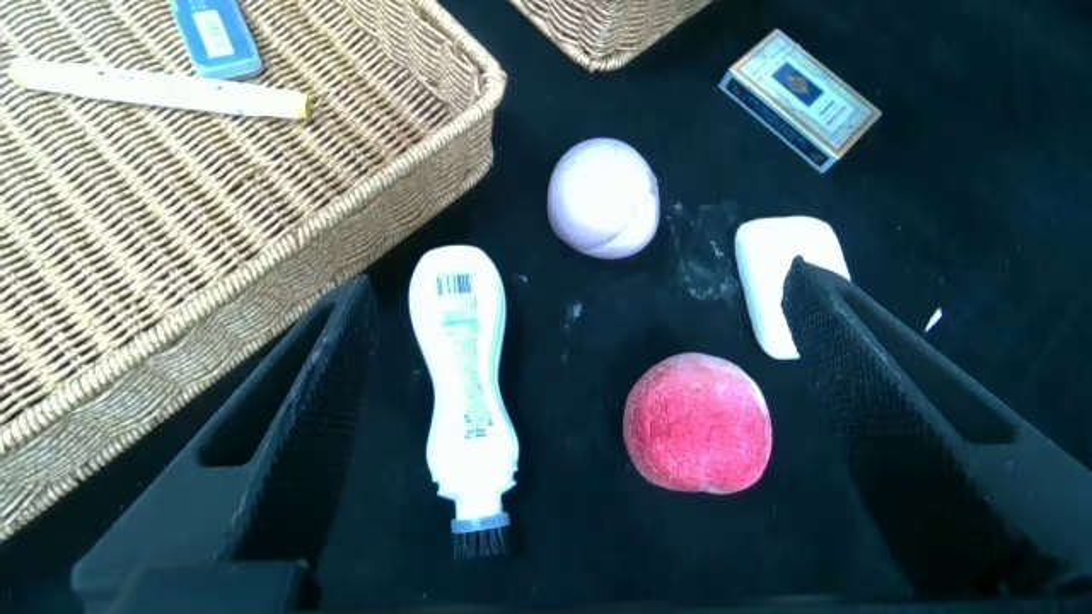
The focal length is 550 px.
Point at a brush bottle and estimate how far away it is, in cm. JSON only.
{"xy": [464, 384], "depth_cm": 25.7}
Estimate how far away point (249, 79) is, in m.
0.331
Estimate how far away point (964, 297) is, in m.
0.361
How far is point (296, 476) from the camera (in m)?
0.079
